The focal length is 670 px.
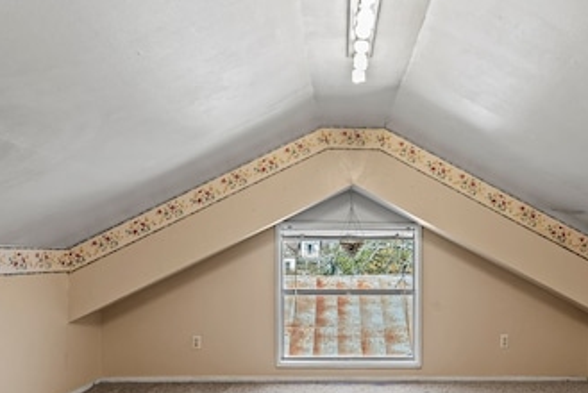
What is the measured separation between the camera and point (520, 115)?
3181mm

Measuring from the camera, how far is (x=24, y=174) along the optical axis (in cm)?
313

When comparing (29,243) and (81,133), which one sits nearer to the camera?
(81,133)

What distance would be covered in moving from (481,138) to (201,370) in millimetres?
3253

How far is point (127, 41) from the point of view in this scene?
226 cm

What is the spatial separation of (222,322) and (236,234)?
983 millimetres

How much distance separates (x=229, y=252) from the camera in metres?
5.87

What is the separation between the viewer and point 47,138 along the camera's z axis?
9.21 feet

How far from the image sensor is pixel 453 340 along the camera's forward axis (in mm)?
5653

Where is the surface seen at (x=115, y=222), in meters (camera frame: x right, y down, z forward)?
(-1.33, 0.21, 5.27)

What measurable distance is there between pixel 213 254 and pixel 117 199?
1.19 meters

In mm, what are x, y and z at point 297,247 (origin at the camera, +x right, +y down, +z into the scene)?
(43, 455, 5979)

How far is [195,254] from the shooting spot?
5281mm

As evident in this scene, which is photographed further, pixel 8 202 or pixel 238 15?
pixel 8 202

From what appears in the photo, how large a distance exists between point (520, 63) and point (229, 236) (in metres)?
3.10

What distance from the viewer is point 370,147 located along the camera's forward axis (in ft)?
17.0

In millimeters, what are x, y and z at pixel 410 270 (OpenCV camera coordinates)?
(1040, 662, 5908)

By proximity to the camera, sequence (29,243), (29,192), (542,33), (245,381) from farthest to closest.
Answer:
(245,381) → (29,243) → (29,192) → (542,33)

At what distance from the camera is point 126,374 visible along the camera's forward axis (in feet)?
19.3

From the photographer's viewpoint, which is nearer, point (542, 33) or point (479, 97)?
point (542, 33)

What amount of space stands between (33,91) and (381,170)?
10.6ft

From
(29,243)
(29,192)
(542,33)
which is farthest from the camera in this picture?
(29,243)

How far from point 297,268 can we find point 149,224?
1.37 meters
